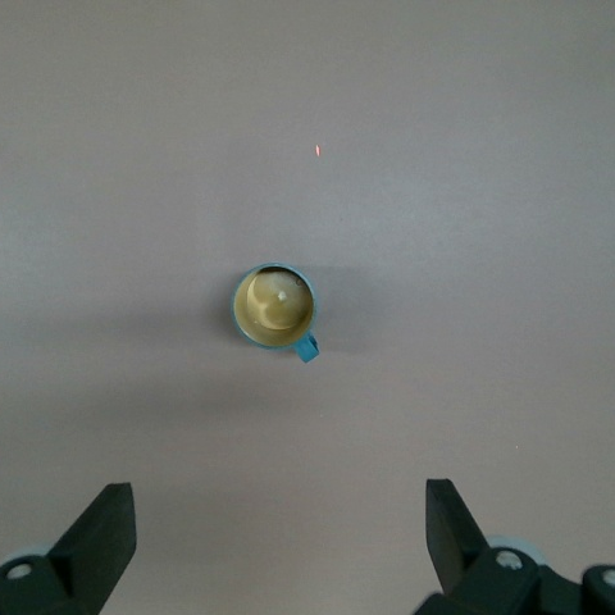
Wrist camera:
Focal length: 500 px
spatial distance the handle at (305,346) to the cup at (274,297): 71 millimetres
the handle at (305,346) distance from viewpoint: 531 millimetres
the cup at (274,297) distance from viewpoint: 563 millimetres
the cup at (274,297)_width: 91 millimetres
